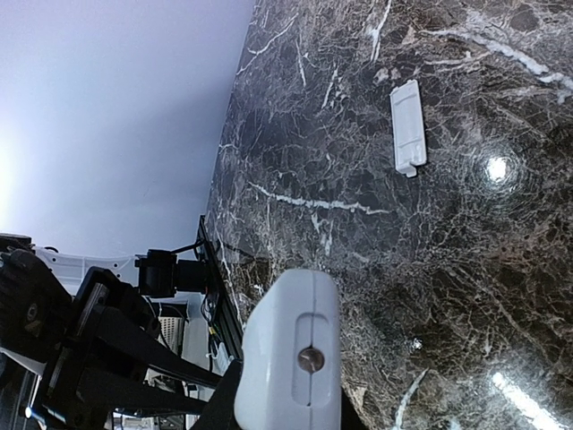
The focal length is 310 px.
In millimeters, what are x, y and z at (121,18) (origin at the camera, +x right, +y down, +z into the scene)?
(-341, -430, 513)

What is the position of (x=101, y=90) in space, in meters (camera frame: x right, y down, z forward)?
(-0.386, -0.273, 0.557)

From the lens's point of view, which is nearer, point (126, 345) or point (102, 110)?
point (126, 345)

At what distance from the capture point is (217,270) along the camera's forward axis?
1.804 feet

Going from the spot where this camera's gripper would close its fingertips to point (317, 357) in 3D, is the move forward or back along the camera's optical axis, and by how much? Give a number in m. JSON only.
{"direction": "back", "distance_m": 0.037}

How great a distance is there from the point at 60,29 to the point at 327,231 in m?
0.704

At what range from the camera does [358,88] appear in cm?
22.0

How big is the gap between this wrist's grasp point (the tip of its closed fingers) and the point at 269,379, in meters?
0.047

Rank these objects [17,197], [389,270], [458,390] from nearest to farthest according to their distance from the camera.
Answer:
1. [458,390]
2. [389,270]
3. [17,197]

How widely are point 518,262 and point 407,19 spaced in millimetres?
171

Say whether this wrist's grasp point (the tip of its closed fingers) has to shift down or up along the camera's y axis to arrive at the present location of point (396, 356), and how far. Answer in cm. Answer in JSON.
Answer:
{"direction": "down", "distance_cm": 3.1}

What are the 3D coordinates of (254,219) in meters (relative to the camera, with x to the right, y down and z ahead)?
(-0.030, 0.004, 0.397)

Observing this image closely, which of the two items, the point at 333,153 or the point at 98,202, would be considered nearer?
the point at 333,153

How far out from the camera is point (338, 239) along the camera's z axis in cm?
22.7

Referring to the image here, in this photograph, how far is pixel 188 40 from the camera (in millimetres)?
582

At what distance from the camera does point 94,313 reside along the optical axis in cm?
13.9

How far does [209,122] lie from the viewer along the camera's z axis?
2.183 feet

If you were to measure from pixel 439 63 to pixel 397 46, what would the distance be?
0.146 feet

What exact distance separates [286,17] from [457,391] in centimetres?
46.2

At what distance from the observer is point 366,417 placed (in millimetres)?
168

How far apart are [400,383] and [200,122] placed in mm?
644

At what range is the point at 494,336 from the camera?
0.348 feet

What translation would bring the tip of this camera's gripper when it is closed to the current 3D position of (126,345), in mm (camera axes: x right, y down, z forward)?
(-77, 14, 40)

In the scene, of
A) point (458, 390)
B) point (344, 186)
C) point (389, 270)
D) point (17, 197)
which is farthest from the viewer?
point (17, 197)

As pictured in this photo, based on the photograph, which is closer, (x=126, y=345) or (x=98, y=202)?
(x=126, y=345)

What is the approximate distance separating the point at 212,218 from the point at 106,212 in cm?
27.6

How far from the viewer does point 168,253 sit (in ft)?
1.771
